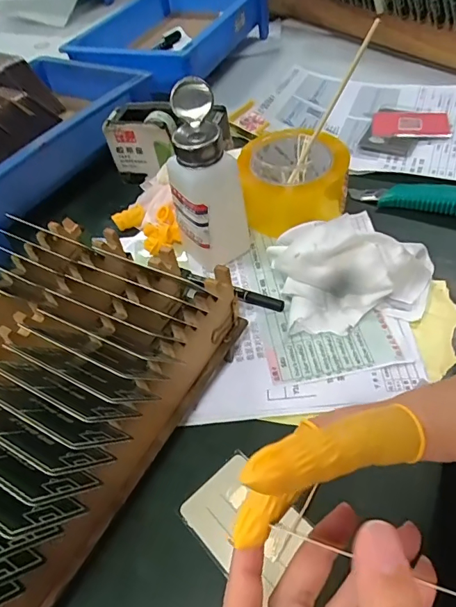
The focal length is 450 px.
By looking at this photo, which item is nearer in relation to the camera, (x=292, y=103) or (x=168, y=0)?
(x=292, y=103)

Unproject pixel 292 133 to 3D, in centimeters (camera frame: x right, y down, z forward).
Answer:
(6.4, -17.0, 44.7)

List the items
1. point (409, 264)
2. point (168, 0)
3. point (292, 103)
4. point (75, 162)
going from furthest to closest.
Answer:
1. point (168, 0)
2. point (292, 103)
3. point (75, 162)
4. point (409, 264)

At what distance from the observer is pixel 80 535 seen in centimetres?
26.3

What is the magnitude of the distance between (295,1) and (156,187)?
465mm

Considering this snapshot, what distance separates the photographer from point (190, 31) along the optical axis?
781 mm

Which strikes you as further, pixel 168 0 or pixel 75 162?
pixel 168 0

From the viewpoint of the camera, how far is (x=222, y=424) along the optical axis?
325mm

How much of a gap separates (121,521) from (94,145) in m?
0.388

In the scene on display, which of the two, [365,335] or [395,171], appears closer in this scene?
[365,335]

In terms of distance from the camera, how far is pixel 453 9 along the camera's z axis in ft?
1.827

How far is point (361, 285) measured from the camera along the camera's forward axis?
368 mm

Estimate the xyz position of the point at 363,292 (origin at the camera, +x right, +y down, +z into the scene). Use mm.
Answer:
(112, -10, 372)

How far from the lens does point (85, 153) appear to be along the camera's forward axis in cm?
49.3

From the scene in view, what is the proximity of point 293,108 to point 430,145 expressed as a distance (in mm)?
165

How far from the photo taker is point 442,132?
1.673 ft

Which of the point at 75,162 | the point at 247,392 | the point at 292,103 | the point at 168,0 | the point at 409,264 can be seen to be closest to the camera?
the point at 247,392

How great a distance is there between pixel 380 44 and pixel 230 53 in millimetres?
224

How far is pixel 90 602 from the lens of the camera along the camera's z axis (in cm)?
26.3

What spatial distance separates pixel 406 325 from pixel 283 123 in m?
0.286

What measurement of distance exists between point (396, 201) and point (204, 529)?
35.1cm

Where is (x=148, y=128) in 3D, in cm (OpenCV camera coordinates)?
(-8.4, -18.6, 47.5)

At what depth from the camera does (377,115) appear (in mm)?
544
